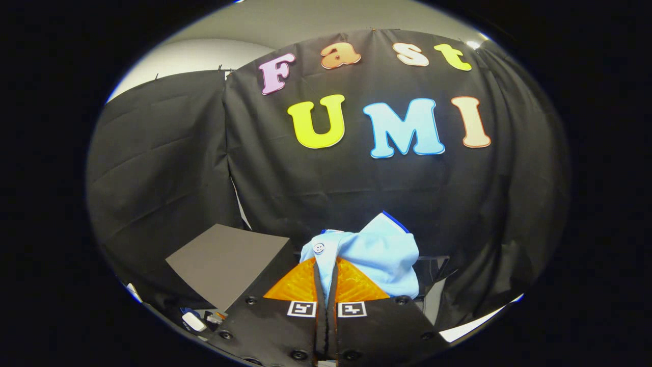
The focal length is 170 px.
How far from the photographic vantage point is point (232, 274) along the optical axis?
29.6 centimetres

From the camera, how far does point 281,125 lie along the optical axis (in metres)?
0.845

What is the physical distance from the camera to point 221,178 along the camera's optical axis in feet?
2.960

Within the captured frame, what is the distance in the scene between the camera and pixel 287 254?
1.365ft

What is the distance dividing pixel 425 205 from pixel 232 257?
32.52 inches

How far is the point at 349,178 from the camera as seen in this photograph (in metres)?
0.838

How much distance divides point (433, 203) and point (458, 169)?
0.230 meters

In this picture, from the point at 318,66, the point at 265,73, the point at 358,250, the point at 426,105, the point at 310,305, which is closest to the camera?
the point at 310,305

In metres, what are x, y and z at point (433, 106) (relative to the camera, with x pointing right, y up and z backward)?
(0.458, 0.432, -0.552)

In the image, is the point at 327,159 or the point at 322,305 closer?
the point at 322,305

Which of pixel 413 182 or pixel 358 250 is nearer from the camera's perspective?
pixel 358 250

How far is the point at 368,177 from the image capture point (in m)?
0.801

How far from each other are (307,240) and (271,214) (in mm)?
306

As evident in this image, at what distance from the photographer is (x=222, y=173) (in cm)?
90.9

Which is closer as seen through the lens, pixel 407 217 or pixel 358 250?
pixel 358 250

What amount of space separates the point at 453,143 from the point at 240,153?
117.1 centimetres

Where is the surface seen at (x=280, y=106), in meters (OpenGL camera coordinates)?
(-0.287, 0.554, -0.809)

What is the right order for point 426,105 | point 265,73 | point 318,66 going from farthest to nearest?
point 265,73 → point 318,66 → point 426,105

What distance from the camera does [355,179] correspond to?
82.7cm

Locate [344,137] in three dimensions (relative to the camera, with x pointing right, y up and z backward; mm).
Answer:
(67, 299, -783)

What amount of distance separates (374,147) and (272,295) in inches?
30.41

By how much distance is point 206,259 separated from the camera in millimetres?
346

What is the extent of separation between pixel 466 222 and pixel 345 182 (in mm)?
724
